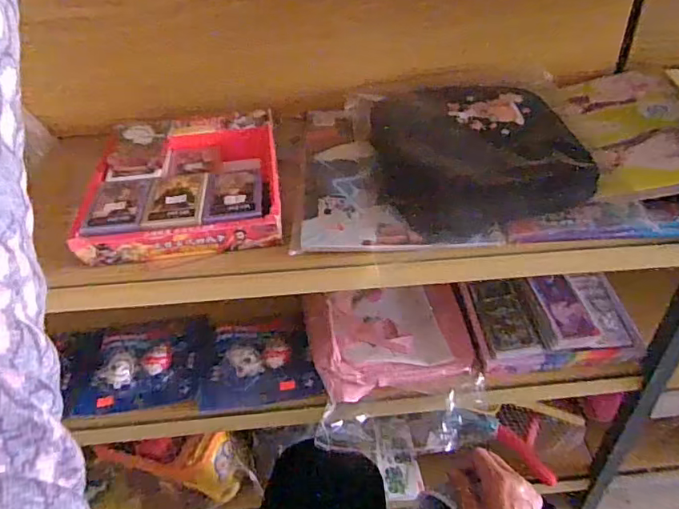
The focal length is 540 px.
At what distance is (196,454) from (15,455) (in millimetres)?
724

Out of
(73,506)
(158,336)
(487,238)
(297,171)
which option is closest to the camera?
(73,506)

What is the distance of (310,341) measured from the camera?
75.3 centimetres

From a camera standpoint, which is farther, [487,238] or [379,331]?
[379,331]

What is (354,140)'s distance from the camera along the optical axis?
672mm

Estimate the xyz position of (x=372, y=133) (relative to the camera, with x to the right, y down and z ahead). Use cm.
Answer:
(4.2, -15.2, 67.3)

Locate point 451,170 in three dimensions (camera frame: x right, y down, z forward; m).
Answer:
(0.126, -0.094, 0.602)

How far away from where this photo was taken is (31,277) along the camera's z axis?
0.23 meters

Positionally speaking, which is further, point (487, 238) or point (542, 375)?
point (542, 375)

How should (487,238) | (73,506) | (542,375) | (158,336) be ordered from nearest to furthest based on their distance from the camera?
(73,506), (487,238), (542,375), (158,336)

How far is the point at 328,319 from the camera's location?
75.8 centimetres

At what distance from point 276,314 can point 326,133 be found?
28.0cm

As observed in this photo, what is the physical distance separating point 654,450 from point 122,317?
3.099 feet

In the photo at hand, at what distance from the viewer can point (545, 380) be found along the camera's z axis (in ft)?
2.39

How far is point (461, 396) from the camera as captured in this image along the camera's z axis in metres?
0.71

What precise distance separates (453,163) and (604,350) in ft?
1.14

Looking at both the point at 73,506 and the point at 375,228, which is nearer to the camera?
the point at 73,506

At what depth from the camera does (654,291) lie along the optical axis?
2.181 feet

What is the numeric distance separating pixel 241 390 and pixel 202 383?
5.5cm

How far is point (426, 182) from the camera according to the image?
0.60 metres

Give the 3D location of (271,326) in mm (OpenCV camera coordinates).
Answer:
(-99, 104, 789)

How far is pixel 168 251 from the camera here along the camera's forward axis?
0.56 meters

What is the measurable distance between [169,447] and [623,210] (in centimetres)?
76.1
